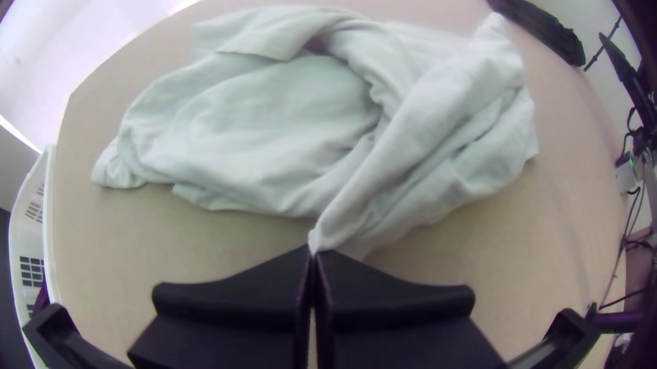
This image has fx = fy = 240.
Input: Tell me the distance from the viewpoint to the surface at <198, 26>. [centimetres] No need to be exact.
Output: Estimated at 18 centimetres.
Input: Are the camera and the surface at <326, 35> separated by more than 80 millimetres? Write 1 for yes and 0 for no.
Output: 1
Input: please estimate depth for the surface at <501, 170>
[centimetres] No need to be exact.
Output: Looks like 10 centimetres.
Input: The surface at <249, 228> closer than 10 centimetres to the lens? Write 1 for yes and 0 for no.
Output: 0
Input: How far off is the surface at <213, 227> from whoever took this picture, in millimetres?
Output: About 160 millimetres.
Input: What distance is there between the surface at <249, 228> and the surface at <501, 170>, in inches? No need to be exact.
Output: About 7 inches, straight-line.
